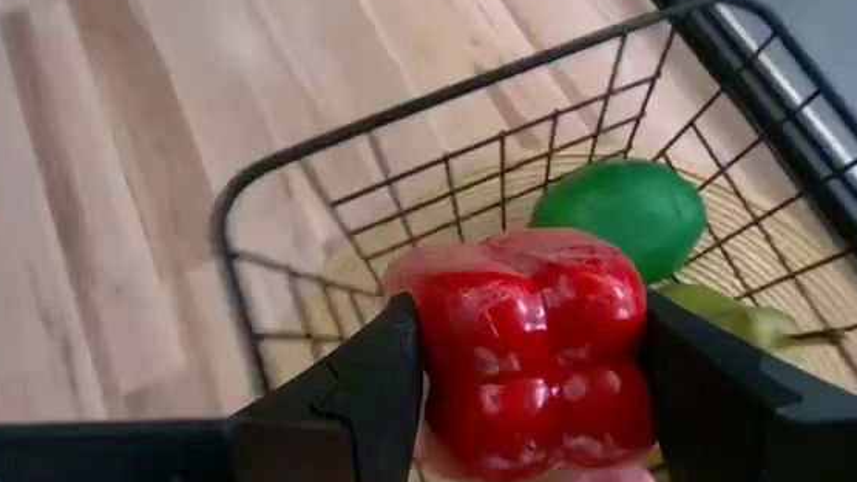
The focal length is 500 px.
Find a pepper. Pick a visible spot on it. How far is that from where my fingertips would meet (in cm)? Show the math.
Where the fingertips would meet: at (532, 314), depth ≈ 10.9 cm
Pepper: at (530, 297), depth ≈ 8.7 cm
Forward = object depth - fingertip depth = 8.7 - 10.9 = -2.2 cm
Right of the fingertips ≈ -0.2 cm
Down from the fingertips ≈ -0.7 cm
Total distance = √(forward² + right² + down²) = √((-2.2)² + (-0.2)² + (-0.7)²) = 2.3 cm
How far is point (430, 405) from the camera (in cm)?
9.0
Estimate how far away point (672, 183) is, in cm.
23.6
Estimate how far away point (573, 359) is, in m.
0.09
